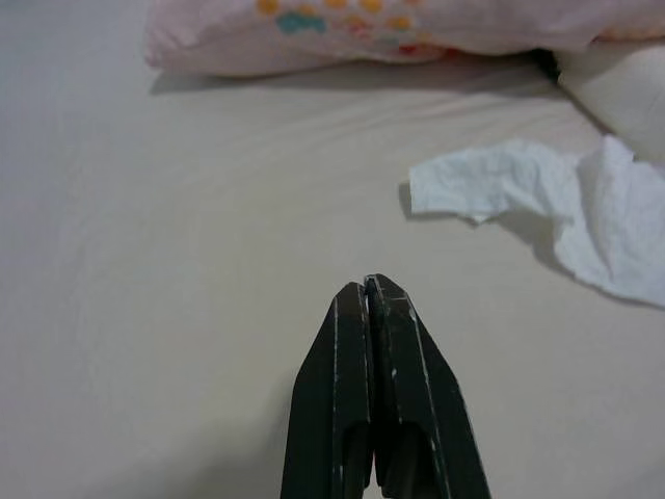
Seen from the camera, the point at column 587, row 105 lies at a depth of 12.2 in.
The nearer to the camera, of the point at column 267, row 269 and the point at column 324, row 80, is the point at column 267, row 269.
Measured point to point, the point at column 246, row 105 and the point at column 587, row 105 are 10.1 in apart.
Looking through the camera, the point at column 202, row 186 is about 11.7 in away.
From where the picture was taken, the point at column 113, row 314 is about 9.6 in away.
